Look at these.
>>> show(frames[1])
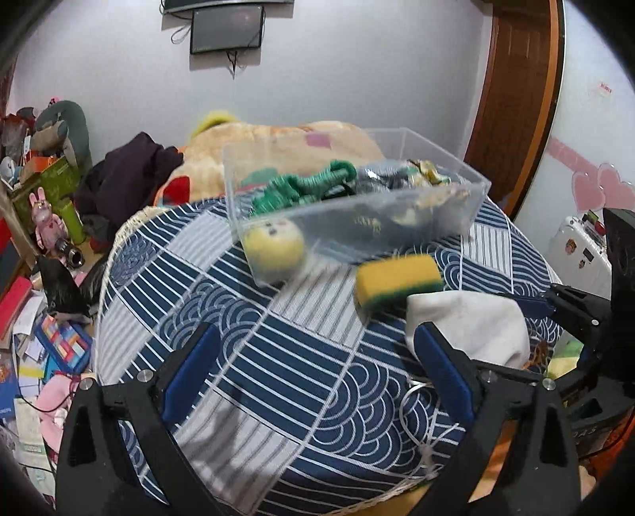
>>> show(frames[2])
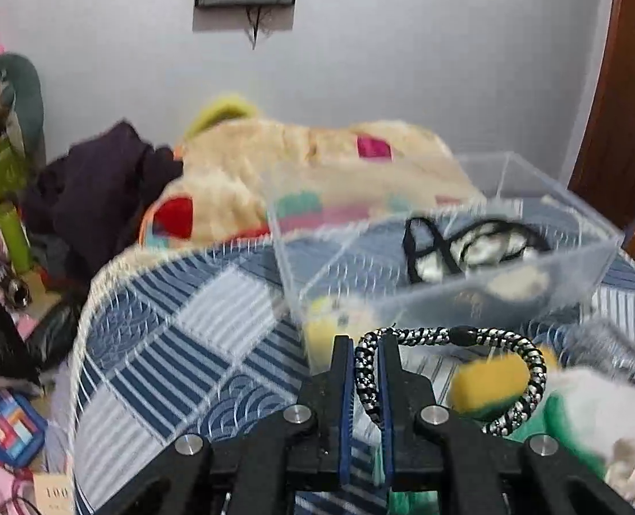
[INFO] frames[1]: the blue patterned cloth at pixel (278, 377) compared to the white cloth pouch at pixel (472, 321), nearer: white cloth pouch
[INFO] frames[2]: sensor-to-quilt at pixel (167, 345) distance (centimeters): 24
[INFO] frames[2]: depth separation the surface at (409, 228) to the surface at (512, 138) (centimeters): 149
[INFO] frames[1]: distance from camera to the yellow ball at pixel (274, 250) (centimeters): 17
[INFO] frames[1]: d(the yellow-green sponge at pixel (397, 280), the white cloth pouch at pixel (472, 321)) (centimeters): 6
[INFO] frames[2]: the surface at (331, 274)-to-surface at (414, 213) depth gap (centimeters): 6
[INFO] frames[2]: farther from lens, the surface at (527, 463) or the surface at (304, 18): surface at (304, 18)
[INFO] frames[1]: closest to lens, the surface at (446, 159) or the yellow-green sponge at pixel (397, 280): yellow-green sponge at pixel (397, 280)
